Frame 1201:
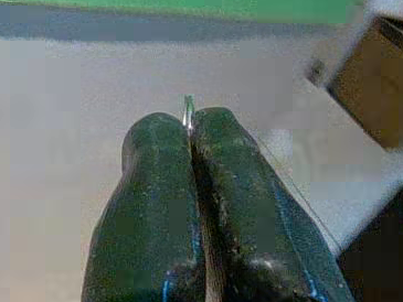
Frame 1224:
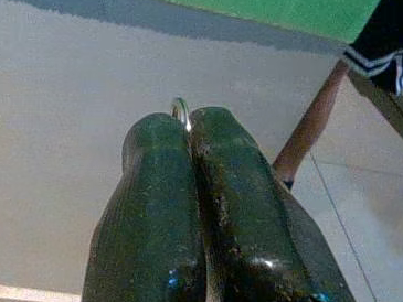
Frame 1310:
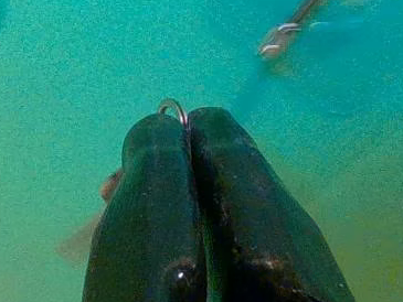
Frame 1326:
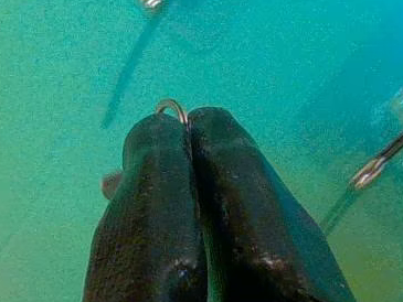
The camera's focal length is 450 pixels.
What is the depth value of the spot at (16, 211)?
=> Roughly 20.9 cm
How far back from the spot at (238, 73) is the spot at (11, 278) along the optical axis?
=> Roughly 6.0 cm
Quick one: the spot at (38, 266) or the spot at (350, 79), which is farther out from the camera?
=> The spot at (38, 266)
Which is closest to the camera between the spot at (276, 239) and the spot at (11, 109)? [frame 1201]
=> The spot at (276, 239)
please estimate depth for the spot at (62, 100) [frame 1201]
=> Roughly 40.0 cm
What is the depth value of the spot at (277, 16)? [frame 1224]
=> Roughly 37.3 cm
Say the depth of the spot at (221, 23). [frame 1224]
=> Roughly 37.4 cm
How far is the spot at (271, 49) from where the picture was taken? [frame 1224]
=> Roughly 39.8 cm
